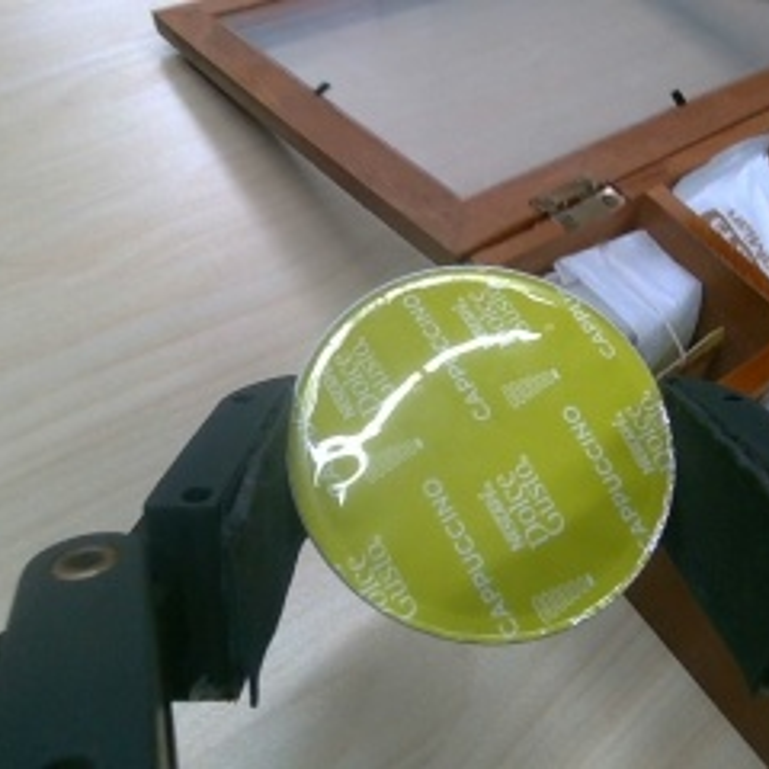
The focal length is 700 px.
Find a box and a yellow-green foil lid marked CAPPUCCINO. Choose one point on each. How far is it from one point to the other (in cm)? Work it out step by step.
Box: pixel (620, 91), depth ~ 31.1 cm
Yellow-green foil lid marked CAPPUCCINO: pixel (482, 440), depth ~ 8.7 cm
Offset across the image ~ 16.2 cm
Depth offset = 31.1 - 8.7 = 22.4 cm
Straight-line distance = sqrt(offset across the image**2 + depth offset**2) = sqrt(16.2**2 + 22.4**2) = 27.6 cm
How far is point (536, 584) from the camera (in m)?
0.083
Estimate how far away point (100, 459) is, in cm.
18.9
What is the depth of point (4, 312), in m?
0.210
